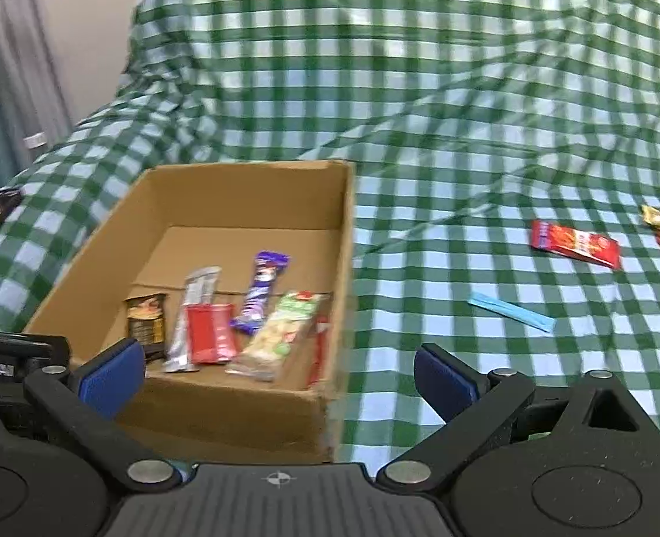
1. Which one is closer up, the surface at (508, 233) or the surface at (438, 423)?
the surface at (438, 423)
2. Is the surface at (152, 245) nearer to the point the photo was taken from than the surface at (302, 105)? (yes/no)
yes
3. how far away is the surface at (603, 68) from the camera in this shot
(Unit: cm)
62.5cm
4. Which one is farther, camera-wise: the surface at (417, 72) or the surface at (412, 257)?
the surface at (417, 72)
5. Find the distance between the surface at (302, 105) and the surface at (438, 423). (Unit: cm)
59.0cm
